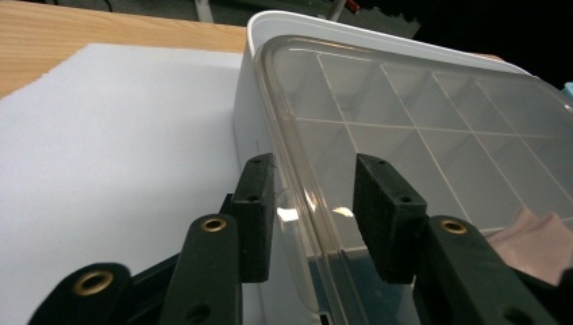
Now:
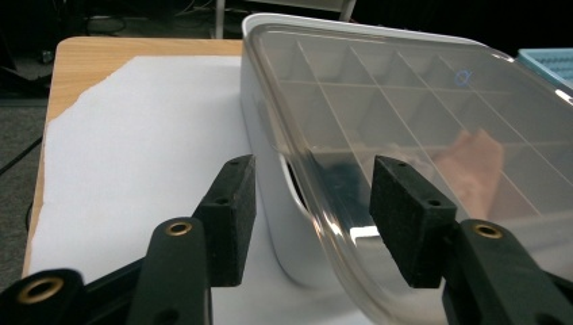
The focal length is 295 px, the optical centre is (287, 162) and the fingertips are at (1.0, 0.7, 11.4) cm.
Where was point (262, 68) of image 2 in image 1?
[275, 101]
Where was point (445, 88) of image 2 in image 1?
[488, 131]
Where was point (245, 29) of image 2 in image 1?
[251, 31]
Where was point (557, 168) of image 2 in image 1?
out of view
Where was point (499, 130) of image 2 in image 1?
[548, 192]
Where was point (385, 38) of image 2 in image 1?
[423, 61]
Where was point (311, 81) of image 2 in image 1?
[336, 120]
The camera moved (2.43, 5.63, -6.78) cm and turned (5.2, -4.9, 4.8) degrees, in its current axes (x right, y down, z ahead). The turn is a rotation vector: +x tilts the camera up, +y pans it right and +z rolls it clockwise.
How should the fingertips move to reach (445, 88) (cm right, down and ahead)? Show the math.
Same point in image 1: (488, 131)
Lens distortion: small
With the camera's turn undone = (488, 131) rotated by (-5.2, 4.9, -4.8) degrees = (523, 138)
Parallax in x = 523 - 445 = 78 px
Pixels from centre = 523 - 287 = 236 px
Depth = (focal length × move right - pixels from centre × move ahead) / parallax = (295 × 2.43 - 236 × (-6.78)) / 78 = (716.85 - (-1600.08)) / 78 = 2316.93 / 78 = 29.7 cm
Right of the camera ≈ 16.1 cm
Down from the camera ≈ -7.5 cm
Offset = (right, down, depth) - fingertips = (16.1, -7.5, 29.7) - (1.0, 0.7, 11.4) = (15.1, -8.2, 18.3) cm
Between the fingers? no
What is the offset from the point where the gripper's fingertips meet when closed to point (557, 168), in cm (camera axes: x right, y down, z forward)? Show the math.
Same point in image 1: out of view, so can't triangulate
Estimated depth ≈ 25.2 cm
Right of the camera ≈ 23.4 cm
Down from the camera ≈ 0.5 cm
Offset = (right, down, depth) - fingertips = (23.4, 0.5, 25.2) - (1.0, 0.7, 11.4) = (22.4, -0.2, 13.8) cm
Between the fingers? no
